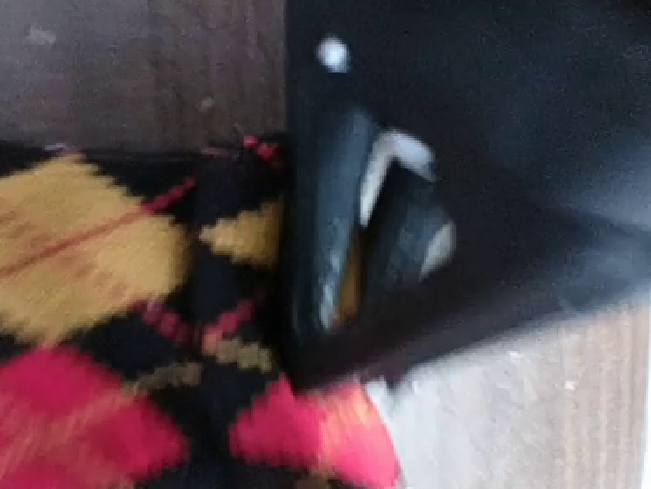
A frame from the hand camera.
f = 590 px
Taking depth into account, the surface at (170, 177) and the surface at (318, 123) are 0.04 metres apart.
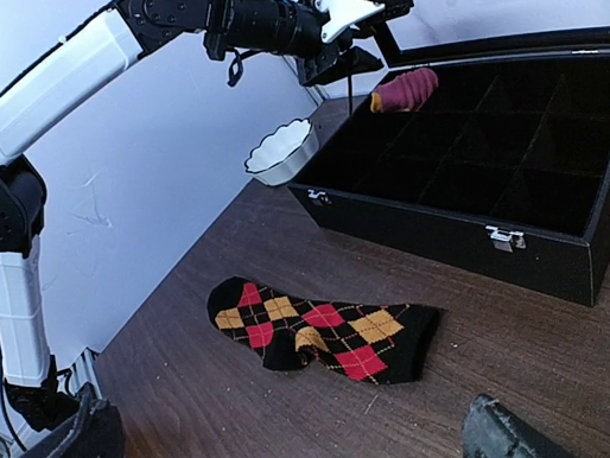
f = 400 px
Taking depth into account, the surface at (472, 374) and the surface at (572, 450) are 0.10 metres apart.
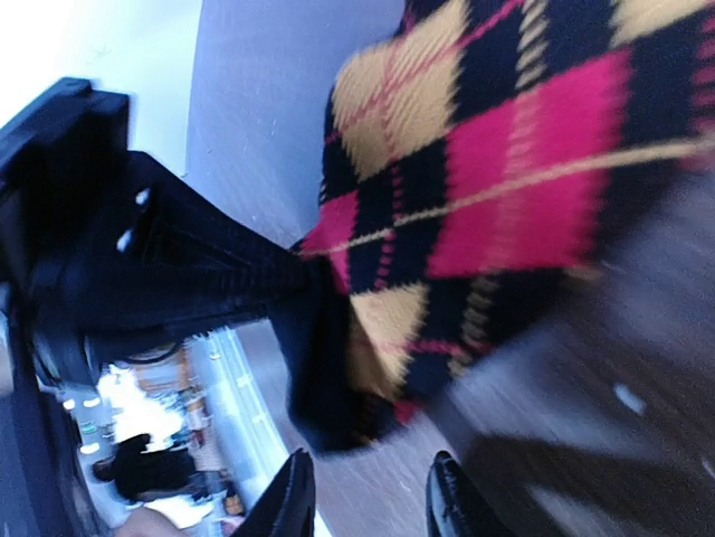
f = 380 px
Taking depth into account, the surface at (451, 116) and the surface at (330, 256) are 0.07 metres apart.
